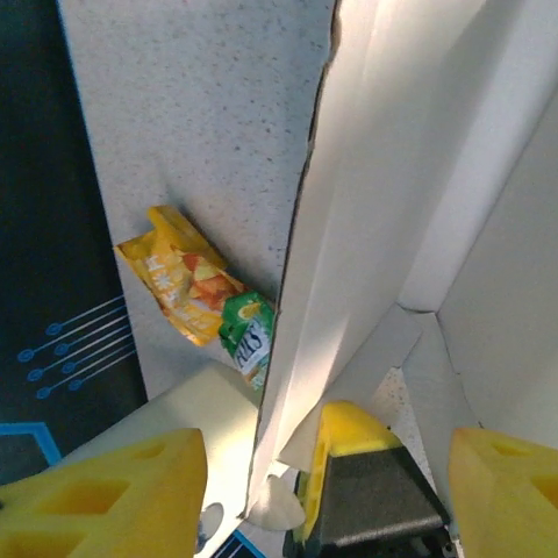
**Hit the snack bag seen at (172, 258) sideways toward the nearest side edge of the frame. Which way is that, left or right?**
Left

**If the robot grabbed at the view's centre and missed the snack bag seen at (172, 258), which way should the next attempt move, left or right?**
Left

